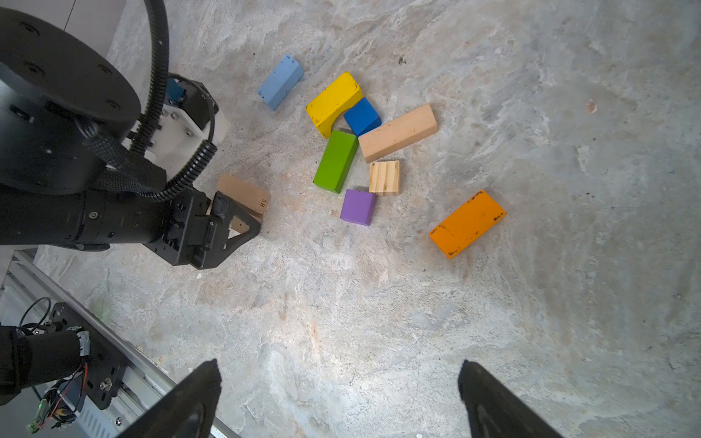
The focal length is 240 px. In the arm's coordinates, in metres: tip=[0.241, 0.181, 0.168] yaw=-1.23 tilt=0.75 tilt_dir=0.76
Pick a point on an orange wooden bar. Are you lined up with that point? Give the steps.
Orange wooden bar: pixel (467, 223)
Where the gripper would land if lowered vertically: (392, 324)
Gap right in the image ≈ 0.072 m
Gap up in the image ≈ 0.084 m
Image right, in the arm's axes = (cos(yaw), sin(yaw)) = (cos(-1.23), sin(-1.23)) = (0.334, -0.942)
Image up, in the arm's axes = (-sin(yaw), cos(yaw)) = (0.942, 0.334)
Move = gap right × image right + gap up × image up = 0.072 × (0.334, -0.942) + 0.084 × (0.942, 0.334) = (0.103, -0.040) m
Target = tip + move = (0.241, 0.181) + (0.103, -0.040) = (0.344, 0.141) m
Length of the move = √(0.103² + (-0.040)²) = 0.110 m
Lined up (within 0.02 m)? 0.110 ≥ 0.02, so no
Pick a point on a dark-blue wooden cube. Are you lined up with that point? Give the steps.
Dark-blue wooden cube: pixel (362, 115)
Where the gripper would land if lowered vertically: (392, 324)
Gap right in the image ≈ -0.017 m
Gap up in the image ≈ 0.202 m
Image right, in the arm's axes = (cos(yaw), sin(yaw)) = (cos(-1.23), sin(-1.23)) = (0.334, -0.942)
Image up, in the arm's axes = (-sin(yaw), cos(yaw)) = (0.942, 0.334)
Move = gap right × image right + gap up × image up = -0.017 × (0.334, -0.942) + 0.202 × (0.942, 0.334) = (0.185, 0.083) m
Target = tip + move = (0.241, 0.181) + (0.185, 0.083) = (0.426, 0.264) m
Length of the move = √(0.185² + 0.083²) = 0.203 m
Lined up (within 0.02 m)? 0.203 ≥ 0.02, so no
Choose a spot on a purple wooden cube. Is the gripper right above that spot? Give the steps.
Purple wooden cube: pixel (358, 207)
Where the gripper would land if lowered vertically: (392, 324)
Gap right in the image ≈ -0.026 m
Gap up in the image ≈ 0.108 m
Image right, in the arm's axes = (cos(yaw), sin(yaw)) = (cos(-1.23), sin(-1.23)) = (0.334, -0.942)
Image up, in the arm's axes = (-sin(yaw), cos(yaw)) = (0.942, 0.334)
Move = gap right × image right + gap up × image up = -0.026 × (0.334, -0.942) + 0.108 × (0.942, 0.334) = (0.093, 0.061) m
Target = tip + move = (0.241, 0.181) + (0.093, 0.061) = (0.334, 0.242) m
Length of the move = √(0.093² + 0.061²) = 0.111 m
Lined up (within 0.02 m)? 0.111 ≥ 0.02, so no
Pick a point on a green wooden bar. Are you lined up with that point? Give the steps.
Green wooden bar: pixel (336, 161)
Where the gripper would land if lowered vertically: (392, 324)
Gap right in the image ≈ -0.049 m
Gap up in the image ≈ 0.159 m
Image right, in the arm's axes = (cos(yaw), sin(yaw)) = (cos(-1.23), sin(-1.23)) = (0.334, -0.942)
Image up, in the arm's axes = (-sin(yaw), cos(yaw)) = (0.942, 0.334)
Move = gap right × image right + gap up × image up = -0.049 × (0.334, -0.942) + 0.159 × (0.942, 0.334) = (0.133, 0.099) m
Target = tip + move = (0.241, 0.181) + (0.133, 0.099) = (0.374, 0.280) m
Length of the move = √(0.133² + 0.099²) = 0.166 m
Lined up (within 0.02 m)? 0.166 ≥ 0.02, so no
